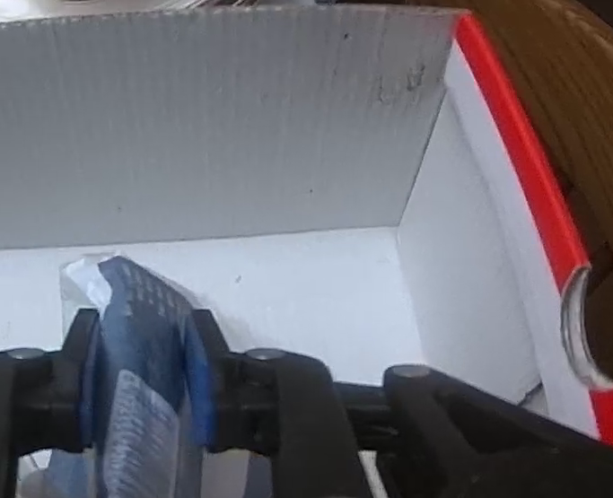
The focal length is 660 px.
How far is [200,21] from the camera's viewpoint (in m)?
0.177

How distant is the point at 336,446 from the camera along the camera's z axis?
7.8 cm

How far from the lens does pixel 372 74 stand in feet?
0.668

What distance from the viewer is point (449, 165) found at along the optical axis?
0.215m

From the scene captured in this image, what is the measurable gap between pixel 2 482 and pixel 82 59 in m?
0.146

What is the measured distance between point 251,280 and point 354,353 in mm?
48

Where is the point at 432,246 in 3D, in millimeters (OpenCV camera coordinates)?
(45, 0, 237)

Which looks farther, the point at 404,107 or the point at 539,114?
the point at 539,114

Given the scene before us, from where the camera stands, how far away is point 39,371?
0.099 m

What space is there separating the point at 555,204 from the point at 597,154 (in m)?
0.217

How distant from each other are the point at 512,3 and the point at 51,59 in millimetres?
279

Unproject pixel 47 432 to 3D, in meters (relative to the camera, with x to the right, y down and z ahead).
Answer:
(-0.038, 0.028, 0.093)

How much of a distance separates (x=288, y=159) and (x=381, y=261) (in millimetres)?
63

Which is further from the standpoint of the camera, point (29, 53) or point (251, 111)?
point (251, 111)

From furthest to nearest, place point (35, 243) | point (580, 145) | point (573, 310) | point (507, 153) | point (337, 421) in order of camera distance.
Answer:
point (580, 145) > point (35, 243) > point (507, 153) > point (573, 310) > point (337, 421)

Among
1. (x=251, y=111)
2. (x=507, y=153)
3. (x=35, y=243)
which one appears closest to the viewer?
(x=507, y=153)

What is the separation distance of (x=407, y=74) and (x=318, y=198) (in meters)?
0.065

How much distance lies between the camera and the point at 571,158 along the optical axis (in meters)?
0.360

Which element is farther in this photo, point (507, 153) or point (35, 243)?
point (35, 243)

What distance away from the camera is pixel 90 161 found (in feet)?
0.702

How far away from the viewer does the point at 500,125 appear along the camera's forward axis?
173 millimetres

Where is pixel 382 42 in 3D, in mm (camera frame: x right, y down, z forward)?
(24, -60, 193)

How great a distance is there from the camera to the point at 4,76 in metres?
0.178
